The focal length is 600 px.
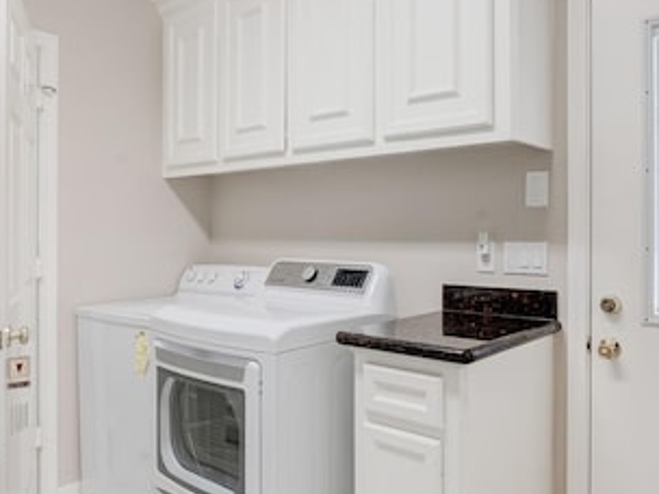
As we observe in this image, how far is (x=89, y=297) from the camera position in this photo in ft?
9.08

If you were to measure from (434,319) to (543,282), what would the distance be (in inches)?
15.1

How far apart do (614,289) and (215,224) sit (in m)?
2.07

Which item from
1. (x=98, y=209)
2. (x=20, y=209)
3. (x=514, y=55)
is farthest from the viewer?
(x=98, y=209)

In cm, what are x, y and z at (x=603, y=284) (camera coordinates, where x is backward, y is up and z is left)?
(-180, -12, -86)

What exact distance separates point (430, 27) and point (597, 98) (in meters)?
0.57

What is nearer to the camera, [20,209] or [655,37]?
[655,37]

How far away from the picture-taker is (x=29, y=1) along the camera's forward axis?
254cm

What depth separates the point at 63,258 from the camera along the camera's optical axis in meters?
2.68

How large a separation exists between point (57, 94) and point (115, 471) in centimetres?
160

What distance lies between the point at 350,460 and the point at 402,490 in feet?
1.22

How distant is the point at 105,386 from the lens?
2538 millimetres

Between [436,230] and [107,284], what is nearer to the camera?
[436,230]

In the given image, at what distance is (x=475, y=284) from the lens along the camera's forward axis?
6.90 feet

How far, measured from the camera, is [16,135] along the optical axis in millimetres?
1978

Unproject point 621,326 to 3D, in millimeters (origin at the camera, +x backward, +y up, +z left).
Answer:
(-1772, -243, -902)

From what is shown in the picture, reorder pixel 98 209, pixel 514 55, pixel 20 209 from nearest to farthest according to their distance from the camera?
pixel 514 55
pixel 20 209
pixel 98 209

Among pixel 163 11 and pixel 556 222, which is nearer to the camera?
pixel 556 222

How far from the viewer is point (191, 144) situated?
2.79m

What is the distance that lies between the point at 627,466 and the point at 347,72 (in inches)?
61.7

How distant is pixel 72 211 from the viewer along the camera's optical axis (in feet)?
8.85

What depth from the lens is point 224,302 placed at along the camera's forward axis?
273 centimetres

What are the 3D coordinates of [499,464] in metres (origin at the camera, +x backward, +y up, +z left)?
(-1.64, -0.61, -0.48)
